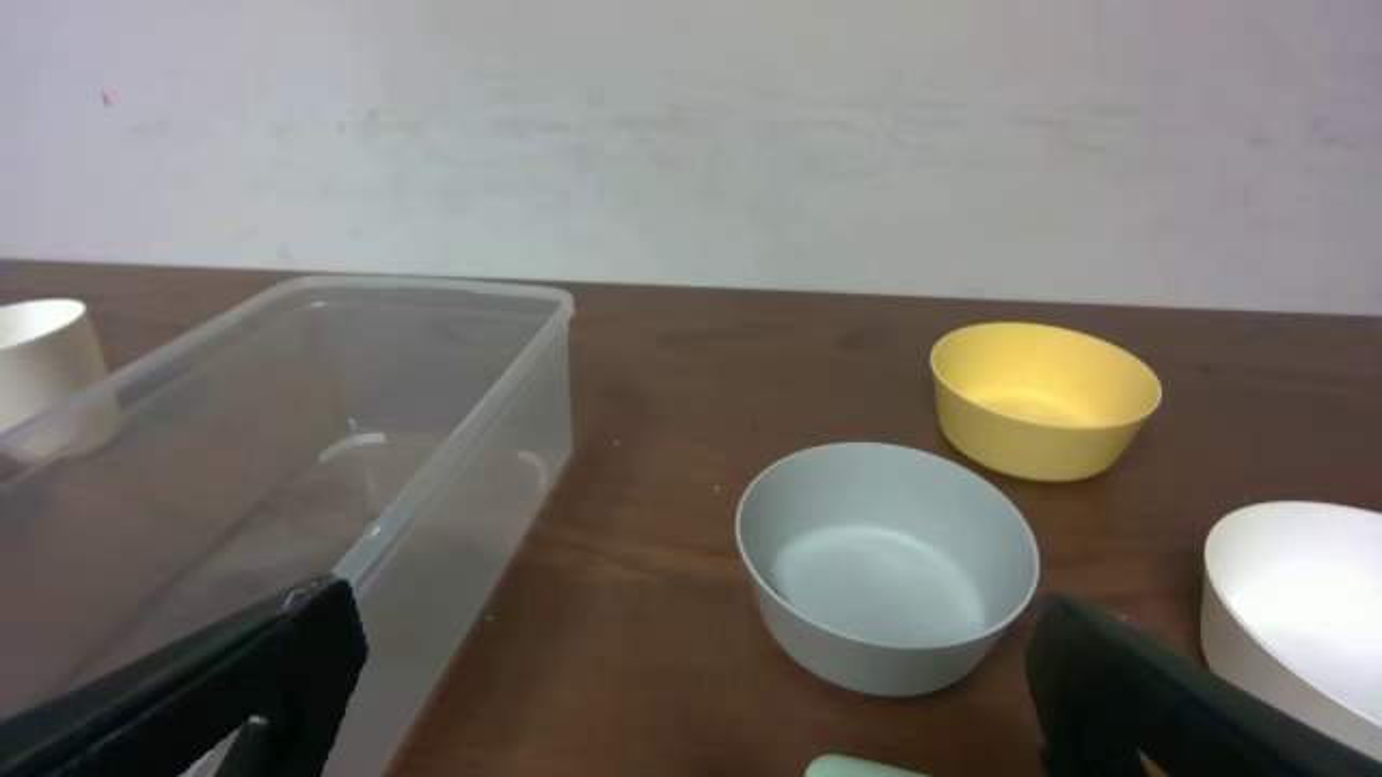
Input: Looking at the picture, what's the actual width of the container located at [886, 540] (mm)? Format: JSON
Output: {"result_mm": 120}
Input: Determine the distance from the white bowl located at [1292, 551] to the container located at [886, 540]. In mm, please. Format: JSON
Output: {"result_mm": 164}
